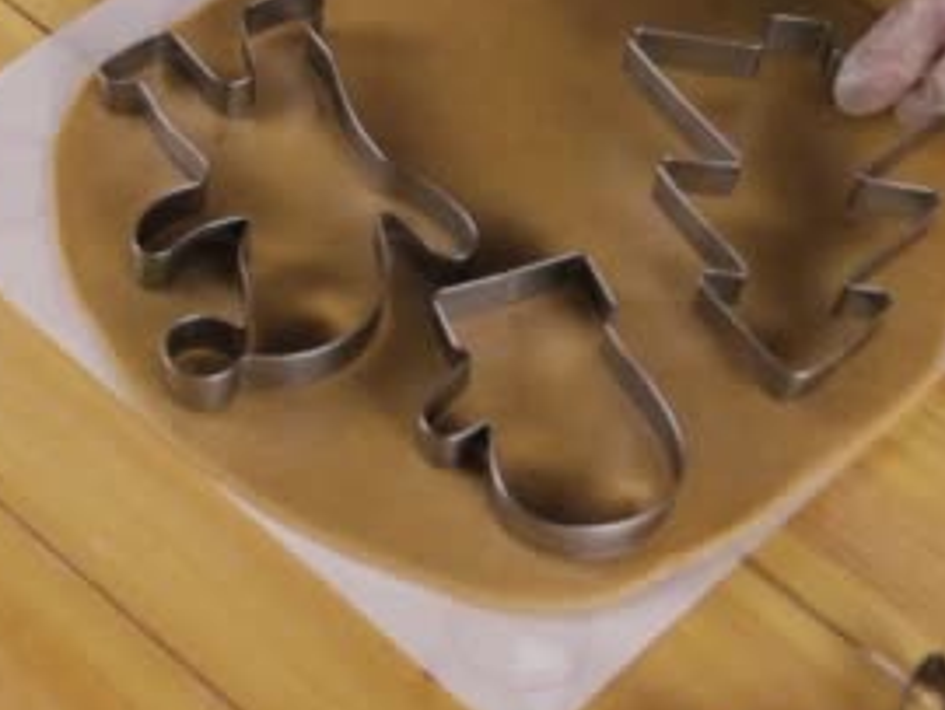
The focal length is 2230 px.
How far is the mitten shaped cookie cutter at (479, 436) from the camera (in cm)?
75.0
